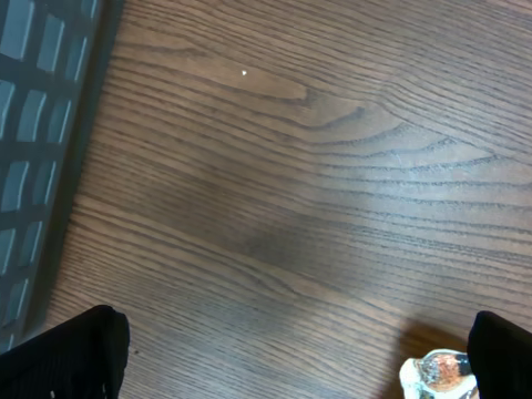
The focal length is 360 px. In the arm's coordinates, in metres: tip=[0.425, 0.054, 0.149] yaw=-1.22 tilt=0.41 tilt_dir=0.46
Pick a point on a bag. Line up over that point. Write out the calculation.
Bag: at (440, 375)
Where the gripper would land: (303, 238)
Error right in the picture ≈ 0.095 m
Error up in the picture ≈ -0.091 m
Picture right, in the arm's axes = (cos(yaw), sin(yaw)) = (cos(-1.22), sin(-1.22)) = (0.344, -0.939)
Picture up, in the arm's axes = (-sin(yaw), cos(yaw)) = (0.939, 0.344)
Move = error right × picture right + error up × picture up = 0.095 × (0.344, -0.939) + (-0.091) × (0.939, 0.344) = (-0.053, -0.121) m
Target = tip + move = (0.425, 0.054) + (-0.053, -0.121) = (0.372, -0.067) m
Distance to move = √((-0.053)² + (-0.121)²) = 0.132 m
Lined up before moving (within 0.02 m)? 0.132 ≥ 0.02, so no
